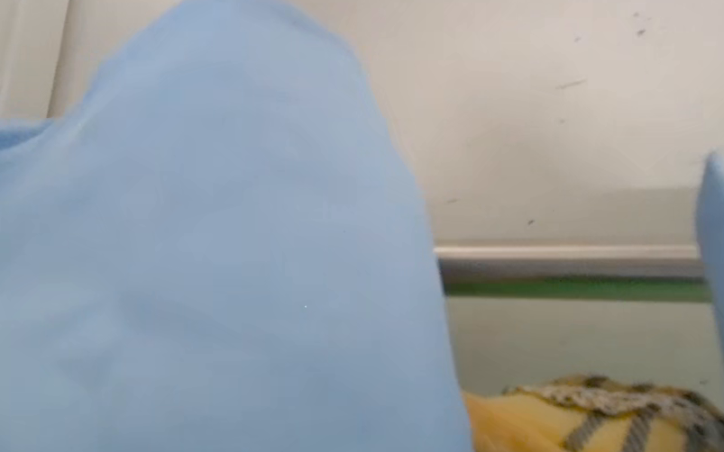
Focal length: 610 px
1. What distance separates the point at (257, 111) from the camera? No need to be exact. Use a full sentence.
In camera coordinates, the point at (257, 111) has a depth of 12 cm.
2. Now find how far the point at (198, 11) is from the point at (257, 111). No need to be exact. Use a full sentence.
The actual distance between the point at (257, 111) and the point at (198, 11) is close to 3 cm.
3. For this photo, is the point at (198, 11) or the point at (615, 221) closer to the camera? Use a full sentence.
Comparing how far the point at (198, 11) and the point at (615, 221) are from the camera, the nearer is the point at (198, 11).
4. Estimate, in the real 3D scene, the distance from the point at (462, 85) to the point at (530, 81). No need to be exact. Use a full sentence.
Measured point to point, the point at (462, 85) and the point at (530, 81) are 2 cm apart.
